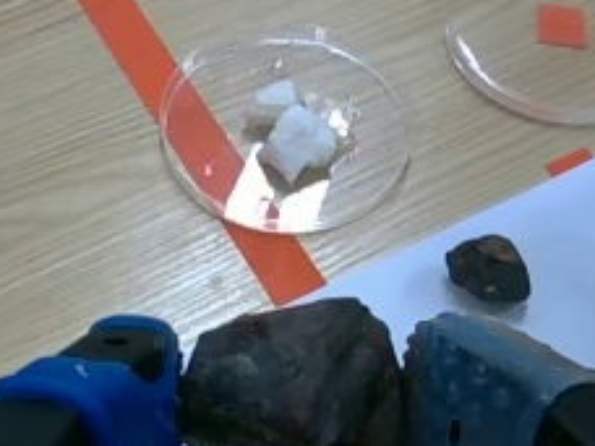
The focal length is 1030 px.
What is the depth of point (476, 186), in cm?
36.9
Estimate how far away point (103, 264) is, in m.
0.35
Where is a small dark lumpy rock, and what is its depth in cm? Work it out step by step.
Position in the image: (290, 395)
Edges: (181, 400), (400, 400)
Size in pixels = 400 - 181 = 219 px
Actual size ≈ 3.0 cm
Depth = focal length × actual size / size in pixels = 1030 × 3.0 / 219 = 14.1 cm
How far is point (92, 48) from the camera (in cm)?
39.7
